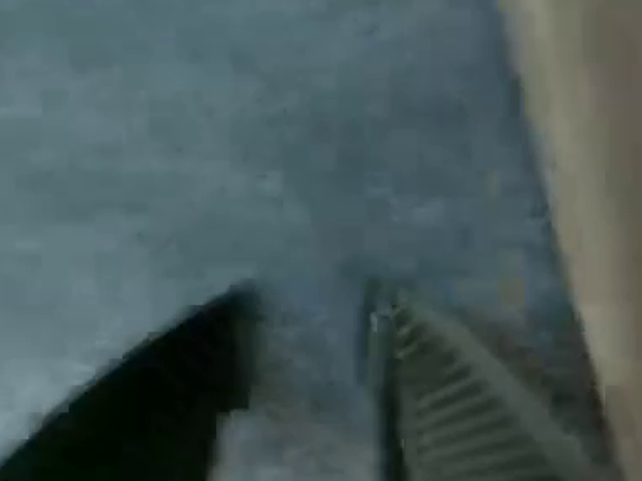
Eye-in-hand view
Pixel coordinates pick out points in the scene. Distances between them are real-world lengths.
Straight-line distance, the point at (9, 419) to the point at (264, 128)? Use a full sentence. The point at (9, 419) and the point at (264, 128) sit about 79 mm from each other.
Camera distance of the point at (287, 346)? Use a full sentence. The camera is separated from the point at (287, 346) by 139 mm.
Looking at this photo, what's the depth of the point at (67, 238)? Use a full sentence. The camera is separated from the point at (67, 238) by 129 mm.
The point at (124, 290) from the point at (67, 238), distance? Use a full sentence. The distance separating the point at (124, 290) and the point at (67, 238) is roughly 14 mm.
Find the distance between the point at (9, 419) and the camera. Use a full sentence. The point at (9, 419) has a depth from the camera of 148 mm.
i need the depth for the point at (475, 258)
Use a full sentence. From where the picture was taken, the point at (475, 258) is about 131 mm away.
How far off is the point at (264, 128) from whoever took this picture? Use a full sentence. Looking through the camera, the point at (264, 128) is about 119 mm away.
